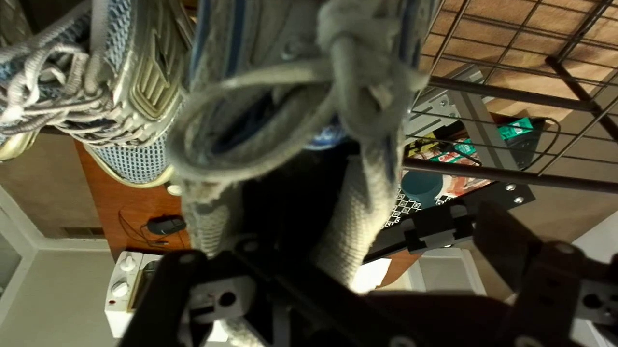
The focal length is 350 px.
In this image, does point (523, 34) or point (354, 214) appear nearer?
point (354, 214)

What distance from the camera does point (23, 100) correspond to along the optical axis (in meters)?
0.15

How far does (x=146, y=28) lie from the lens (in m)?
0.18

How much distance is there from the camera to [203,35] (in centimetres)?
10.4

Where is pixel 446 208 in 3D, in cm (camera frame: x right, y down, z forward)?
(20.0, 5.0, 52.4)

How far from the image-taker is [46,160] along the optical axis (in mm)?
1779

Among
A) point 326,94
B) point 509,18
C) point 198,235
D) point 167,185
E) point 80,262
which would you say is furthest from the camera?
point 80,262

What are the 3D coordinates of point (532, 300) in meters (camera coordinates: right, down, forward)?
(0.052, 0.030, 0.084)

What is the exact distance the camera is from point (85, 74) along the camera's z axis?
160 mm

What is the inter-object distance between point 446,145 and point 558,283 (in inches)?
28.67

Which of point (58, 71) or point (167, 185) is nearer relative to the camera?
point (58, 71)

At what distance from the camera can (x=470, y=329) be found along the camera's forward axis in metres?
0.08

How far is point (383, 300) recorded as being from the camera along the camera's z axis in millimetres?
90

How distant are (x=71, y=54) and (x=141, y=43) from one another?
0.03 m

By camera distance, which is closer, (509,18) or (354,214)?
(354,214)

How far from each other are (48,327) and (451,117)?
95.24 inches

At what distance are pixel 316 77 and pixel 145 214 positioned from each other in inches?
37.98

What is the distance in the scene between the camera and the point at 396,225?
0.56 m

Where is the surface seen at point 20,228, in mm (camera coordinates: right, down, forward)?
(-1771, 329, 2158)

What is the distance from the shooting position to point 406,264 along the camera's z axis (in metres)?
1.26

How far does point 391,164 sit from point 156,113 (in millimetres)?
172

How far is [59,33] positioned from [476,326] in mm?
189

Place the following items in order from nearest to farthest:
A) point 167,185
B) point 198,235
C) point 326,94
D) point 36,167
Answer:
point 326,94 → point 198,235 → point 167,185 → point 36,167
